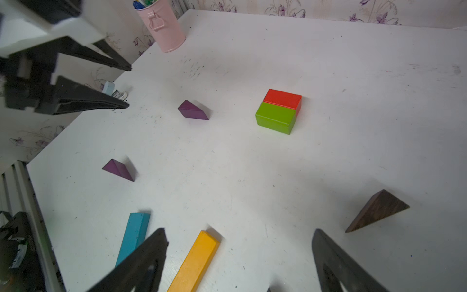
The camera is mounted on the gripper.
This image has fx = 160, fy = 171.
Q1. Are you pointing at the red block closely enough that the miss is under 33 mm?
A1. no

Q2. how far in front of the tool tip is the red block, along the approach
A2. 221 mm

